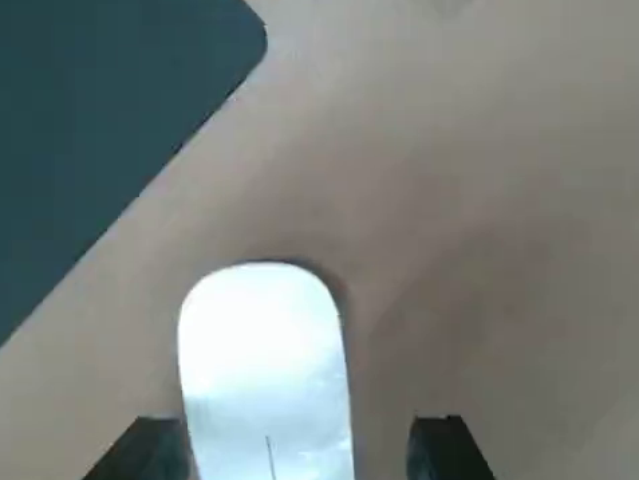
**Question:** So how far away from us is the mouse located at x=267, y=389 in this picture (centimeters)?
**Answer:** around 18 cm

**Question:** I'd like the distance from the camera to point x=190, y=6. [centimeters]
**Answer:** around 17 cm

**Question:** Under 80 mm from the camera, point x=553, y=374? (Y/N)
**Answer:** N

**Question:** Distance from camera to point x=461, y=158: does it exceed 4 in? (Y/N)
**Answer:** Y

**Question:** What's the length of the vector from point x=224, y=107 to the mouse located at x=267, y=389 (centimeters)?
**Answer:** around 10 cm

